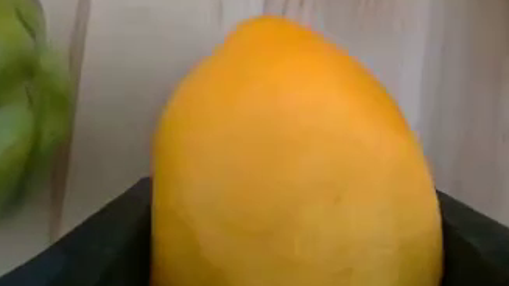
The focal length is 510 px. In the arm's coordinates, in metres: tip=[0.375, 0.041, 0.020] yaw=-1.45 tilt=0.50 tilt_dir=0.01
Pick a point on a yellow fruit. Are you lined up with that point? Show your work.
Yellow fruit: at (294, 190)
Going straight down, the gripper lands at: (280, 204)
Error right in the image ~ -0.003 m
Error up in the image ~ 0.003 m
Image right, in the arm's axes = (cos(yaw), sin(yaw)) = (cos(-1.45), sin(-1.45)) = (0.121, -0.993)
Image up, in the arm's axes = (-sin(yaw), cos(yaw)) = (0.993, 0.121)
Move = error right * image right + error up * image up = -0.003 * (0.121, -0.993) + 0.003 * (0.993, 0.121) = (0.003, 0.003) m
Goal = tip + move = (0.375, 0.041) + (0.003, 0.003) = (0.378, 0.044) m
Distance to move = sqrt(0.003**2 + 0.003**2) = 0.004 m
Lined up (within 0.02 m)? 0.004 < 0.02, so yes
